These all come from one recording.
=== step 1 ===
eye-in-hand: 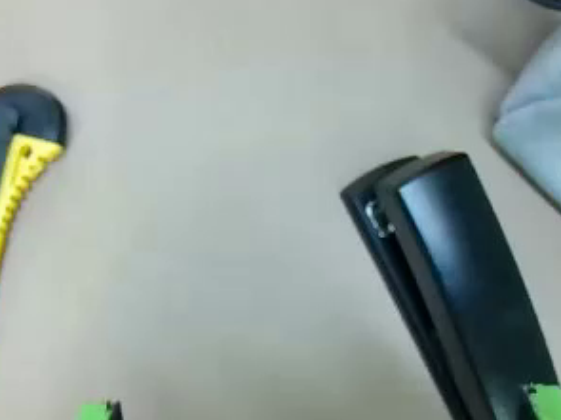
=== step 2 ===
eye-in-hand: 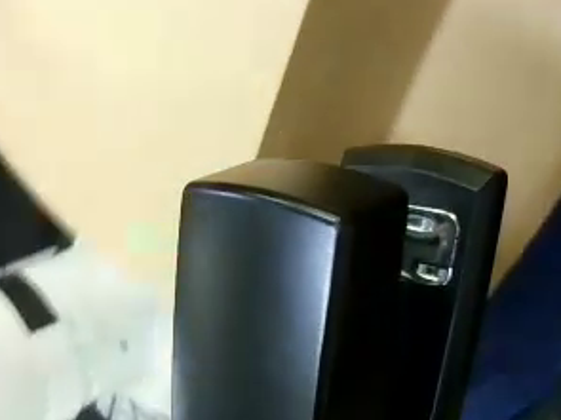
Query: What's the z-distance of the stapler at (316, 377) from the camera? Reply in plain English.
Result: The depth is 0.089 m.
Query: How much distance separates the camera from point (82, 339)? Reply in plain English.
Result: 0.449 m.
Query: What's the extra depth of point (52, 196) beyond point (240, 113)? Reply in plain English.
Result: My estimate is 0.071 m.
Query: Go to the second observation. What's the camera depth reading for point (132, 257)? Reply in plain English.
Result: It's 0.265 m away.
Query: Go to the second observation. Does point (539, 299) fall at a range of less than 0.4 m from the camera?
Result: yes
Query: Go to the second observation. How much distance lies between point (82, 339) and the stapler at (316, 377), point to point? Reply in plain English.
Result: I'd say 0.391 m.
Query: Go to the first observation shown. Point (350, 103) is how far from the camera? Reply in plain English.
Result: It's roughly 0.259 m from the lens.
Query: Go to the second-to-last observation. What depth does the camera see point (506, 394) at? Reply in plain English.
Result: It's roughly 0.212 m from the lens.
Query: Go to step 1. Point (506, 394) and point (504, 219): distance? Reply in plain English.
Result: About 0.075 m.
